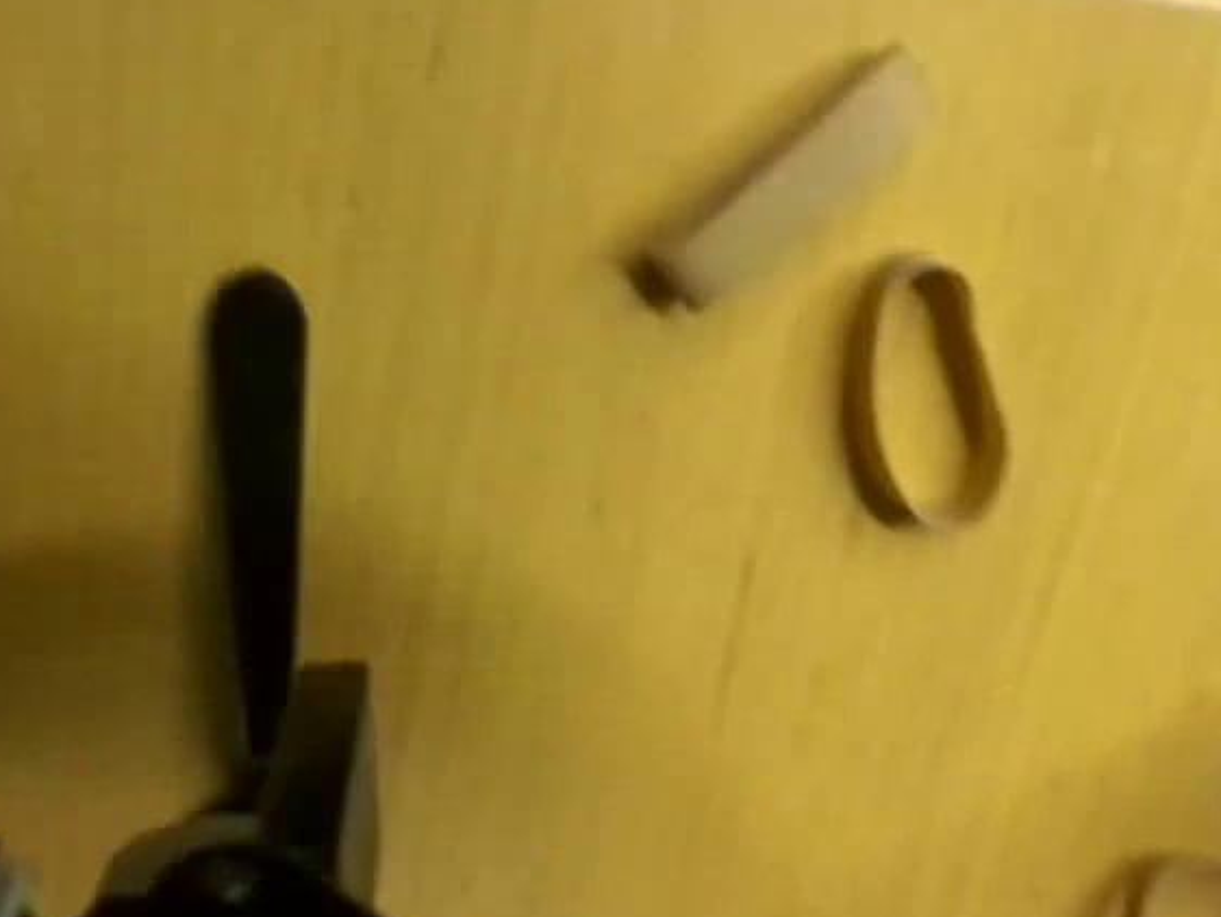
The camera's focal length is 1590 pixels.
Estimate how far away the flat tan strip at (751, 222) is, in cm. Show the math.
Physical size ≈ 6.0 cm
Edges: (652, 305), (920, 82)
Size in pixels = sqrt((920 - 652)^2 + (305 - 82)^2) = 349 px
Distance from the camera = focal length * physical size / size in pixels = 1590 * 6.0 / 349 = 27.3 cm
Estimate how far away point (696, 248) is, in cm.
27.8
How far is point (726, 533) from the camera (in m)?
0.308
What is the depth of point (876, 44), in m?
0.280
